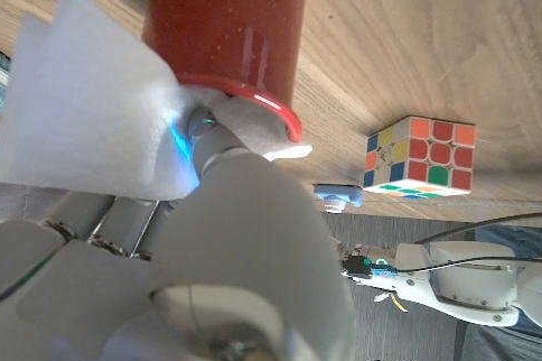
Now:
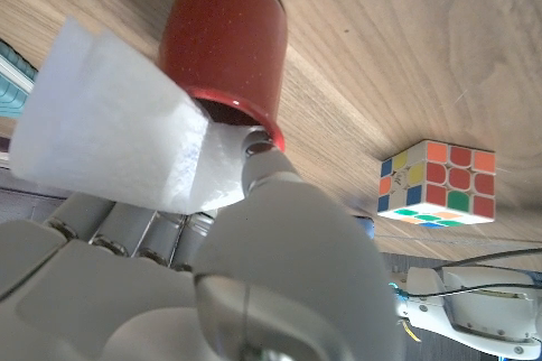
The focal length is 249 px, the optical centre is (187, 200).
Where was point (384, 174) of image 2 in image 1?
[370, 149]
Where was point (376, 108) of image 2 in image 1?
[362, 88]
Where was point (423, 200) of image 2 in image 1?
[405, 176]
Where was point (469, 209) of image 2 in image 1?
[448, 182]
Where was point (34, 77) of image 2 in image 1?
[8, 69]
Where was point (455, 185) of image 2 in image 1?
[436, 160]
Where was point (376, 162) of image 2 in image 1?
[363, 137]
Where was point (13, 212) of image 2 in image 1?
[6, 202]
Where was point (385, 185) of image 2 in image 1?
[371, 161]
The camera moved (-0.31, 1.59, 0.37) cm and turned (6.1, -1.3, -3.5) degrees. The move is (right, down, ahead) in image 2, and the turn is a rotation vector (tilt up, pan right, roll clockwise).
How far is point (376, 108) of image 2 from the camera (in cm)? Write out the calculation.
Same point in image 1: (362, 88)
Lens distortion: small, but non-square pixels can throw off triangulation
Depth ≈ 19.9 cm
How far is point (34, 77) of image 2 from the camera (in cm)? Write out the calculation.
Same point in image 1: (8, 69)
Lens distortion: small, but non-square pixels can throw off triangulation
Depth ≈ 27.5 cm
